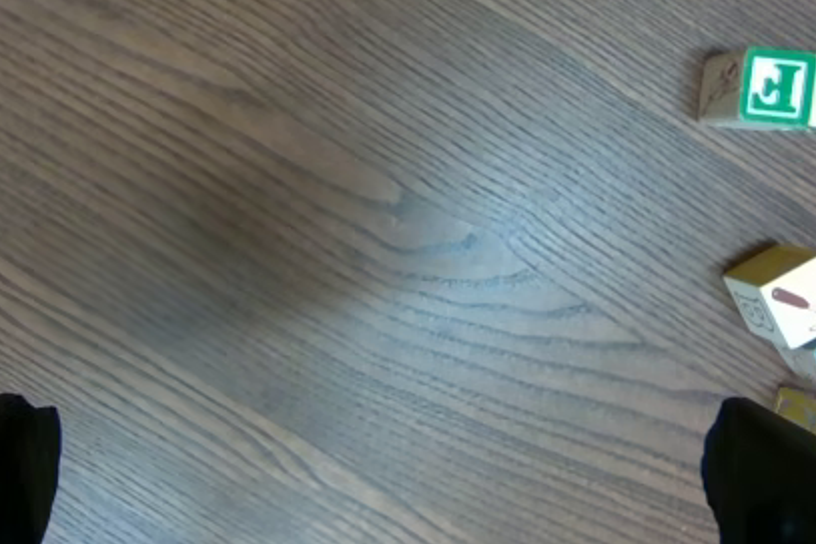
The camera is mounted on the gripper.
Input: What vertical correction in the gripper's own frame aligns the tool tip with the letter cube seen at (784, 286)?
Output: Down 7.7cm.
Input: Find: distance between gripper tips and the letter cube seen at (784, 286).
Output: 25.0cm.
